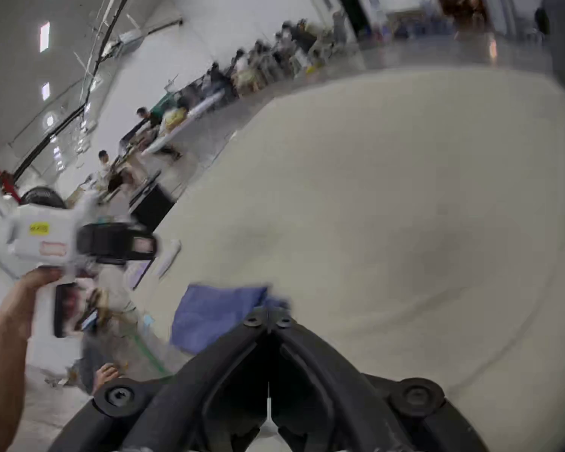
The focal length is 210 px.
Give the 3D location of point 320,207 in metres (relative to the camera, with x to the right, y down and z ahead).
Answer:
(0.095, -0.046, 0.521)

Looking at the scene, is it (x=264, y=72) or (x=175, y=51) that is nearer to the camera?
(x=264, y=72)

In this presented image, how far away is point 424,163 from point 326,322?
1.428 ft

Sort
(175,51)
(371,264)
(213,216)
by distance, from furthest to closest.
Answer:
(175,51) > (213,216) > (371,264)

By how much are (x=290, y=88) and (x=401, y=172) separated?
3.961m

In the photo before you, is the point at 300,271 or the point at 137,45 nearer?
the point at 300,271

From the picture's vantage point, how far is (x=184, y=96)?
5.670 metres

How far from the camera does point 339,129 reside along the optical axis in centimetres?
71.2

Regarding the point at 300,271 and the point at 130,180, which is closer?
the point at 300,271

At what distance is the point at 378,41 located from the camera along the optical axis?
393.3 cm

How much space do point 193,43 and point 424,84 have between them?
9.409m

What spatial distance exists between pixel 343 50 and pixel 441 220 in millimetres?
5651

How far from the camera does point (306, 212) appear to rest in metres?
0.529

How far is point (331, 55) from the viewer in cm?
395.0

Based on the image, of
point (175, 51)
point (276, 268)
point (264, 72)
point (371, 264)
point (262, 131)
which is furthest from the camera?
point (175, 51)

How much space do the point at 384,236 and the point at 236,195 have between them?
52.1 cm

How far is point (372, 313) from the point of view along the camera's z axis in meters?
0.317

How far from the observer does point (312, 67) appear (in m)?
3.725

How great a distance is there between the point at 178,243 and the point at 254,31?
25.963ft

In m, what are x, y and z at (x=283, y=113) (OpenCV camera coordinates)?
(0.012, -0.634, 1.104)

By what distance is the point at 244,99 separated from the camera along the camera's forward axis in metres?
4.796

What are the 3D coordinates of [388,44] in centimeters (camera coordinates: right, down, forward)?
(261.2, -420.0, 342.5)

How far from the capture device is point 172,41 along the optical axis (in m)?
5.882
